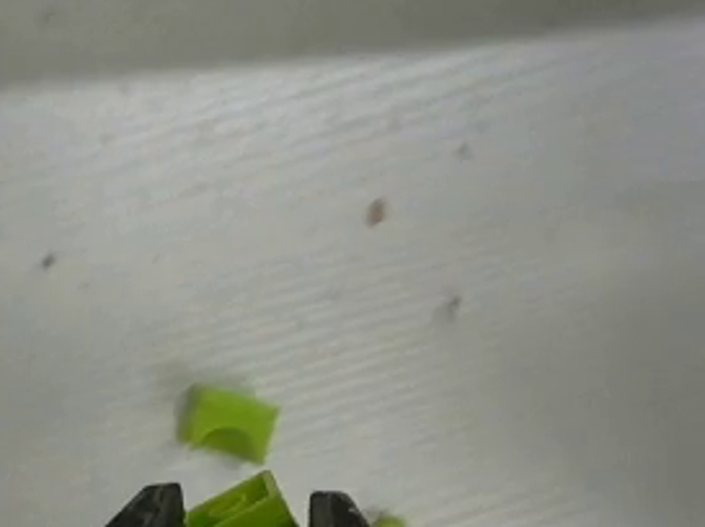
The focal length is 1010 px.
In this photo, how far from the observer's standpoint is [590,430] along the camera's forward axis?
0.235 m

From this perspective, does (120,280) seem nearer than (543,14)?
Yes

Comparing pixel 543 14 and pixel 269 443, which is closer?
pixel 269 443

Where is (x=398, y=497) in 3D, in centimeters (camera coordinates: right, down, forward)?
(1.0, 5.2, 22.0)

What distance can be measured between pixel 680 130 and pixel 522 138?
0.134 feet

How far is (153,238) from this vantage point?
0.684 ft

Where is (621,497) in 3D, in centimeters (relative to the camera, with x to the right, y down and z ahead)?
(6.3, 5.5, 23.7)

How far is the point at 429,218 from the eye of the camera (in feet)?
0.745

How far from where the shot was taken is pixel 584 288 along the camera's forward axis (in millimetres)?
237

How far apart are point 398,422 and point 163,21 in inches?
3.84

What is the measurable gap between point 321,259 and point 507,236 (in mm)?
44

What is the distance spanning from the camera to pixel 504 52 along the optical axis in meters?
0.235

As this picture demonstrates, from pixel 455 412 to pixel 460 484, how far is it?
0.054 feet

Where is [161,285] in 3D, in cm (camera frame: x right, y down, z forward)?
(-4.0, 0.5, 20.8)

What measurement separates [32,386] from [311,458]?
60 millimetres

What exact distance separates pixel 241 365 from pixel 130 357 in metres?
0.023

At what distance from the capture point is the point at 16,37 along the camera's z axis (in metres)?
0.204

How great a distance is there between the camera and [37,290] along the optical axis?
0.659ft

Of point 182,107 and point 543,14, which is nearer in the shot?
point 182,107

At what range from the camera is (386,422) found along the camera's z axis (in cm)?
22.0

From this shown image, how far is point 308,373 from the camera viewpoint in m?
0.216
